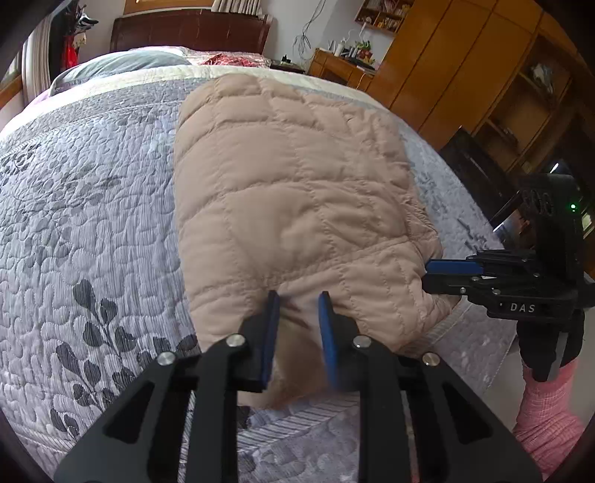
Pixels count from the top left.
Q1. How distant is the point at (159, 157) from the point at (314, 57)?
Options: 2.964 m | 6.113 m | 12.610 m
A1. 2.964 m

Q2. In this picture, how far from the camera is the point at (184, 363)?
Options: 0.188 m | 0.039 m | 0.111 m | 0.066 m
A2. 0.066 m

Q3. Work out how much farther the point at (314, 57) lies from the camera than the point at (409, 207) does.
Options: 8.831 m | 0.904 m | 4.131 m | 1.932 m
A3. 1.932 m

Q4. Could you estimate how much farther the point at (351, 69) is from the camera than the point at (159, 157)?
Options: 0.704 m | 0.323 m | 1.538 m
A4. 1.538 m

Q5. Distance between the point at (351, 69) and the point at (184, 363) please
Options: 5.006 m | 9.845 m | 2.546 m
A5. 2.546 m

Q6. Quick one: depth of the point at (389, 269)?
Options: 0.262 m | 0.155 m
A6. 0.155 m

